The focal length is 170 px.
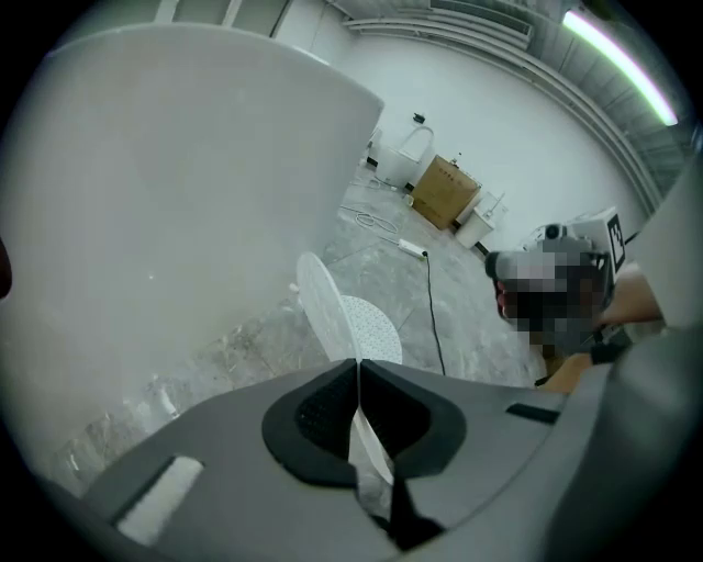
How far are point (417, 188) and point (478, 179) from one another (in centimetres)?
103.7

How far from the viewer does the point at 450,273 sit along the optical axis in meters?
1.173

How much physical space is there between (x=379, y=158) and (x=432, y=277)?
1927 millimetres

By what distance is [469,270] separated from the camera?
140.6 cm

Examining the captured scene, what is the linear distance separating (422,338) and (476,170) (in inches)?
97.17

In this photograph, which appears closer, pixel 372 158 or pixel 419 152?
pixel 419 152

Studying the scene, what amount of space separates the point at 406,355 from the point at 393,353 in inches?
2.52

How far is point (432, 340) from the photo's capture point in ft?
2.238

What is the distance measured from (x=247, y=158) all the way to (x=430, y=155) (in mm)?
2808

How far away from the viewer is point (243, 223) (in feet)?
0.740

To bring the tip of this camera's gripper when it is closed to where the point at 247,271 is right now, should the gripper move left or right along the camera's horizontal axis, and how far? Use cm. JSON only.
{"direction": "left", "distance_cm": 22.7}

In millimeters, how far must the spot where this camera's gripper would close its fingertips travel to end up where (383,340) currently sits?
515

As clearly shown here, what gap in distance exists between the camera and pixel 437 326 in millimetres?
755

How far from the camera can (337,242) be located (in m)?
0.838

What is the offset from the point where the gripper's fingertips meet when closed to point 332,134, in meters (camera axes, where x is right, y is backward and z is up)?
(-0.044, -0.108, 0.288)

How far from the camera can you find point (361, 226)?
1.036 metres

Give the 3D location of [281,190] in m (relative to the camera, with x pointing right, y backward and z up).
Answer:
(-0.117, -0.238, 0.144)

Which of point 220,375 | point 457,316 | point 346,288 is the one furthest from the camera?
point 457,316

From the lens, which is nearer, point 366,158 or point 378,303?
point 378,303

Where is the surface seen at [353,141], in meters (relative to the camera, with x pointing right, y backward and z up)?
(-0.002, -0.257, 0.257)

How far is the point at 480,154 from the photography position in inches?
63.00

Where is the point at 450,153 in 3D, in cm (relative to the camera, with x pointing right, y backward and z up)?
(136.6, -183.0, 179.4)

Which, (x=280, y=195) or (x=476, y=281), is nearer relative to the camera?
(x=280, y=195)

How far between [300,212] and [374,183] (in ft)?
6.100

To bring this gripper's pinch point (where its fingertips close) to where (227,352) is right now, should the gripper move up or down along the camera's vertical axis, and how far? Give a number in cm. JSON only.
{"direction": "down", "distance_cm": 14.5}

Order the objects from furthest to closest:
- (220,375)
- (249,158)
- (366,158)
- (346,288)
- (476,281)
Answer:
(366,158) > (476,281) > (346,288) > (220,375) > (249,158)

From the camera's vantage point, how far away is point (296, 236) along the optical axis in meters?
0.353
